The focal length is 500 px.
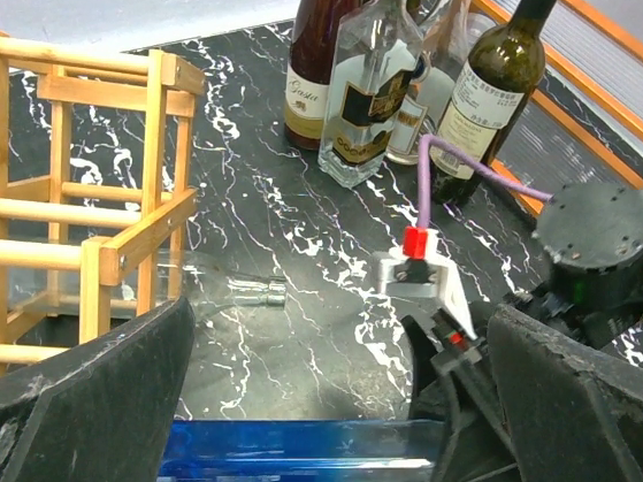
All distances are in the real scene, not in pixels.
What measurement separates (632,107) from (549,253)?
400 mm

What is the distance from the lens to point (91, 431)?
0.09m

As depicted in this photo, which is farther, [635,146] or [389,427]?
[635,146]

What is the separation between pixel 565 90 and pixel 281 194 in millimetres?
504

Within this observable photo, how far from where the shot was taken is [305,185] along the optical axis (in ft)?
1.96

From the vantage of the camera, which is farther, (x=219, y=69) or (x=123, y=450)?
(x=219, y=69)

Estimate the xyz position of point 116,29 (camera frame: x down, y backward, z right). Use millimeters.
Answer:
(-285, -683, -274)

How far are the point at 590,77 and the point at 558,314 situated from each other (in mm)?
346

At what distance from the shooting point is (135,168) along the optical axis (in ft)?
1.90

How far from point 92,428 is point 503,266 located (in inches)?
21.22

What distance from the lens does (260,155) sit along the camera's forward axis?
61.4 centimetres

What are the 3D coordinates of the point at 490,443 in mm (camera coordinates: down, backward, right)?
(121, -291, 102)

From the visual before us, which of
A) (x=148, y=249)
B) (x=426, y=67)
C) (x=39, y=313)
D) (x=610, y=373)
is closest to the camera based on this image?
(x=610, y=373)

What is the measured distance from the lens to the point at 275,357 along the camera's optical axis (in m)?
0.47

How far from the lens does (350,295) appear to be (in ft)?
1.71

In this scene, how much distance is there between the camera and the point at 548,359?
10.3cm

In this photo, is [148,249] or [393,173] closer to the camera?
[148,249]

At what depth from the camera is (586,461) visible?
0.283ft

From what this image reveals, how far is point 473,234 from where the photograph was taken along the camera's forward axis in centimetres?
58.9

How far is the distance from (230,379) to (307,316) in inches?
3.78

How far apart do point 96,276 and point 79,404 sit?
173 mm

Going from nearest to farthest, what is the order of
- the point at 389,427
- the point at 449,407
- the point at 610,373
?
the point at 610,373 < the point at 449,407 < the point at 389,427

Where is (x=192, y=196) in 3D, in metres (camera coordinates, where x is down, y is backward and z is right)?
(-0.040, -0.447, -0.113)
